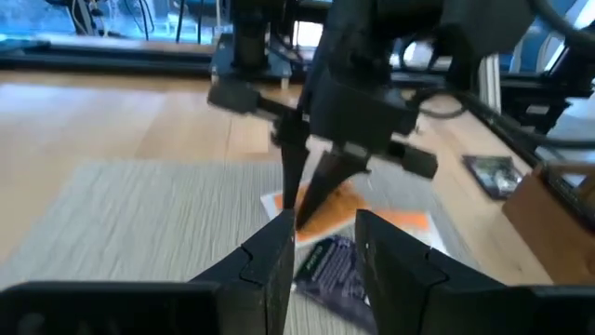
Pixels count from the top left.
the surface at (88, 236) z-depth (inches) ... 9.1
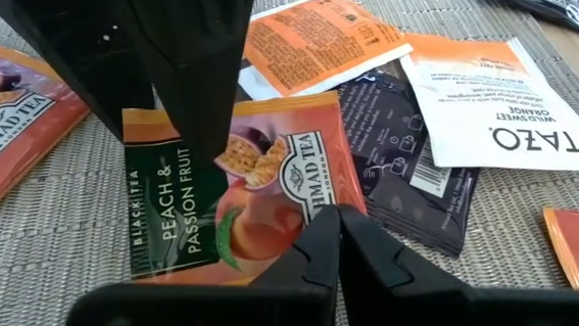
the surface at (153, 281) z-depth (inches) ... 3.8
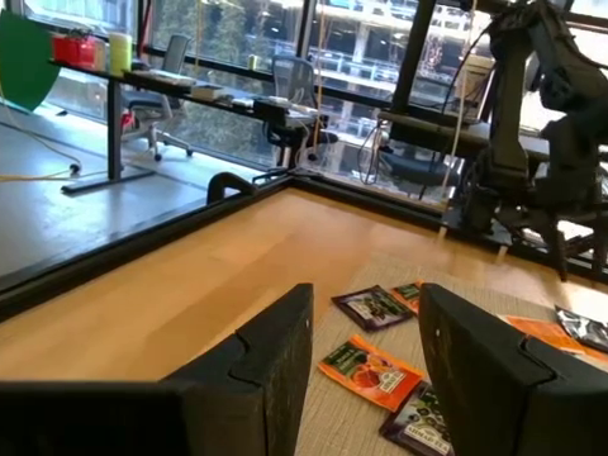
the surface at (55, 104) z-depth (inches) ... 147.9
